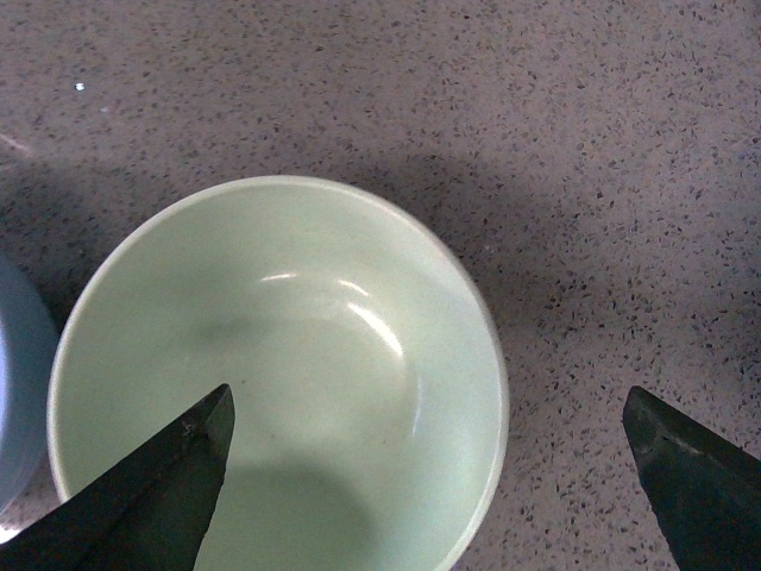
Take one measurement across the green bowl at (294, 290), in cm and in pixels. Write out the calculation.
Actual span ≈ 11.9 cm
Opposite edges: (54, 373), (504, 373)
Span in the image = 504 − 54 = 450 px
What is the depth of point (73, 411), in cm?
13.1
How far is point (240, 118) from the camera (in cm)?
19.6
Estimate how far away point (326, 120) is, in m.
0.194
